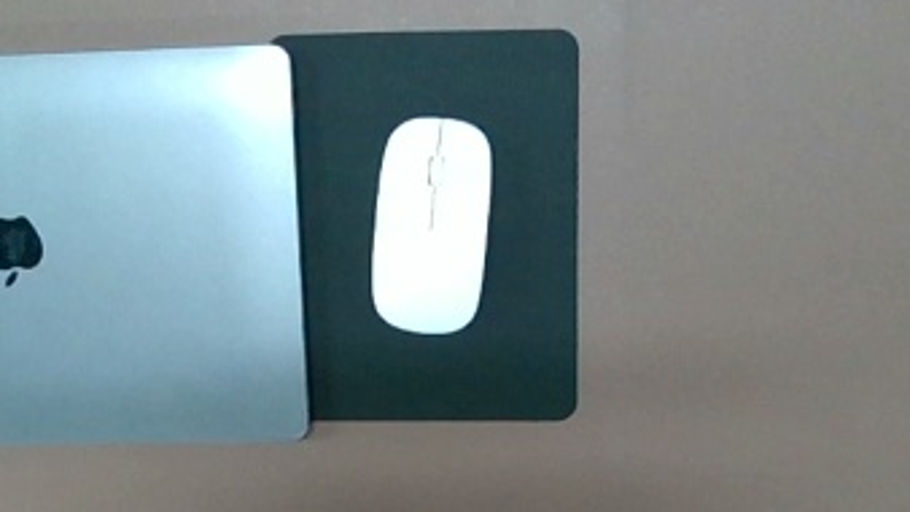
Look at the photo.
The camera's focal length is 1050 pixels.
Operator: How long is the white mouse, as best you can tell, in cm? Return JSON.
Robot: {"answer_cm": 11.3}
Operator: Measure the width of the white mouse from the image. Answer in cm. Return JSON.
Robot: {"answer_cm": 5.8}
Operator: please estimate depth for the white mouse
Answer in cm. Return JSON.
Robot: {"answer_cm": 54.2}
